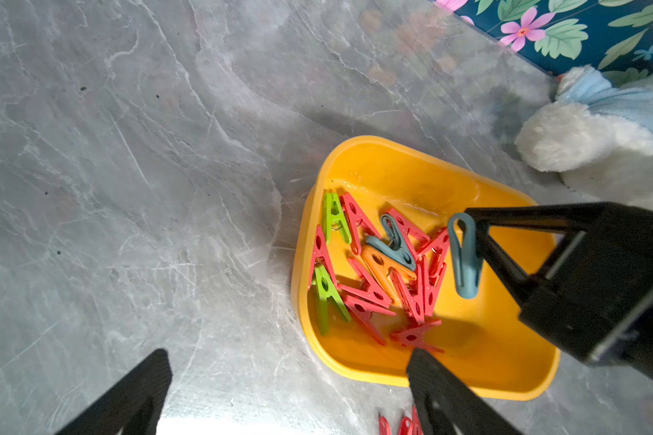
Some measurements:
Can you tell me whether the grey-blue clothespin seen at (466, 259) or the green clothespin seen at (333, 215) is closer to the gripper's fingertips? the grey-blue clothespin
From the gripper's fingertips, which is farther away: the red clothespin seen at (358, 219) or the white plush bear? the white plush bear
